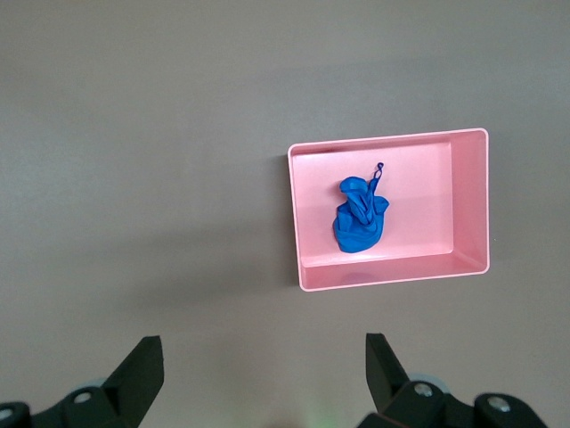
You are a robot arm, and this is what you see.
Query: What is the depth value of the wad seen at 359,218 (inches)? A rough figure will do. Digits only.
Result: 24
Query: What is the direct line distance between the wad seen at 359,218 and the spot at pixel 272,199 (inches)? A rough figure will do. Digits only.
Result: 6
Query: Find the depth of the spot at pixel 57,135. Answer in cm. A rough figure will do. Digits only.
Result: 62
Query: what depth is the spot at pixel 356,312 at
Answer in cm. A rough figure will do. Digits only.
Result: 69
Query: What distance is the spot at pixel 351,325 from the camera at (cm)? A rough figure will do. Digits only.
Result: 69
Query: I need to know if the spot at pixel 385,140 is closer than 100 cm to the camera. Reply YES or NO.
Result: YES.
